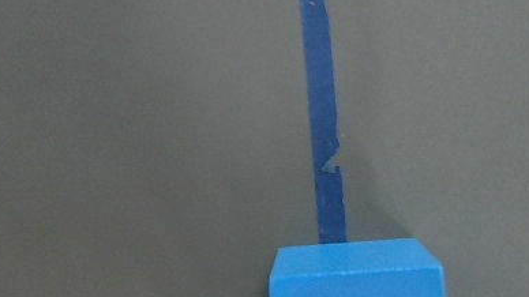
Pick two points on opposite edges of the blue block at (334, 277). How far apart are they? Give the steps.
Physical size ≈ 4.7 cm
Edges: (270, 281), (441, 273)
Apparent size = √((441 - 270)² + (281 - 273)²) = 171 px
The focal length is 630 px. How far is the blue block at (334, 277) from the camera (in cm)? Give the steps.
Depth = focal length × physical size / apparent size = 630 × 4.7 / 171 = 17.3 cm
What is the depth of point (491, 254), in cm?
22.1
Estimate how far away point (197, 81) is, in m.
0.224
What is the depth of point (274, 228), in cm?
22.1
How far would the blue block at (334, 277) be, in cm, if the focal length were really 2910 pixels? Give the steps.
Depth = focal length × physical size / apparent size = 2910 × 4.7 / 171 = 80.0 cm
